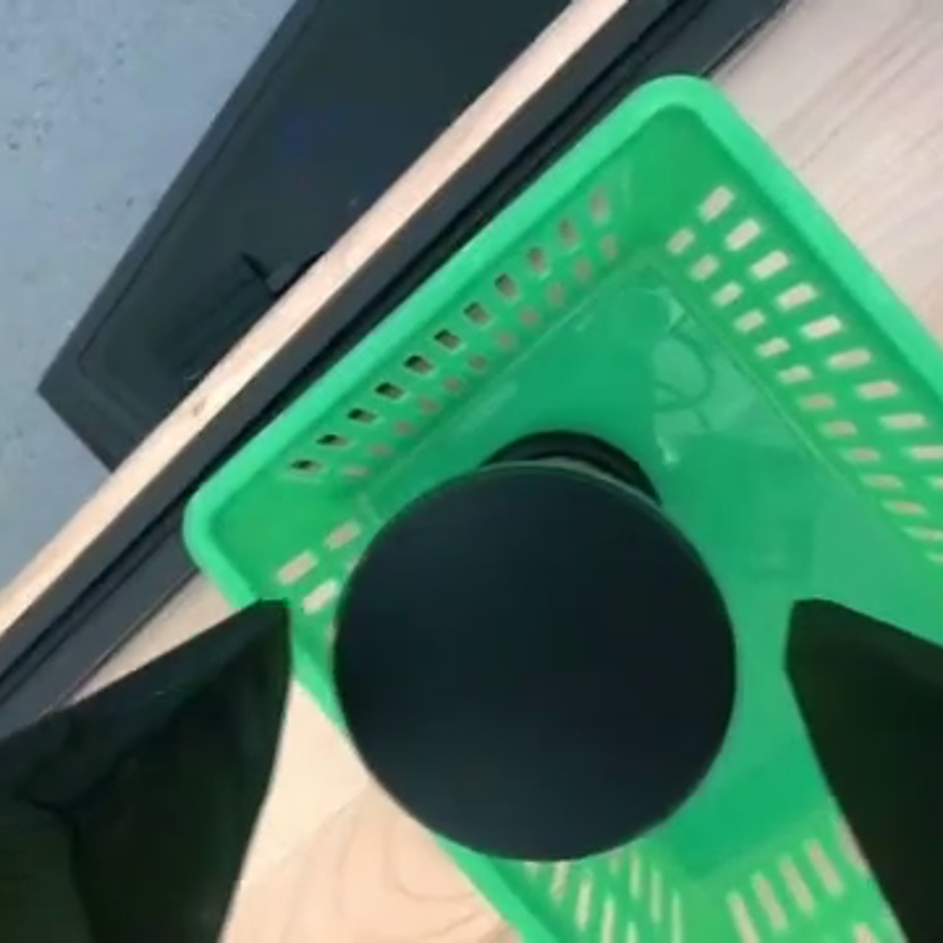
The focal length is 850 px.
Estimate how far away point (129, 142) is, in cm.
103.3
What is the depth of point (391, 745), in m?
0.099
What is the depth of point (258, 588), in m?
0.148
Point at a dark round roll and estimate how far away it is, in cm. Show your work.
Pixel: (535, 653)
Opposite edges: (394, 521), (679, 806)
Span in pixels = sqrt((679 - 394)^2 + (806 - 521)^2) = 403 px
Real span: about 4.6 cm
Distance = focal length * real span / span in pixels = 850 * 4.6 / 403 = 9.7 cm
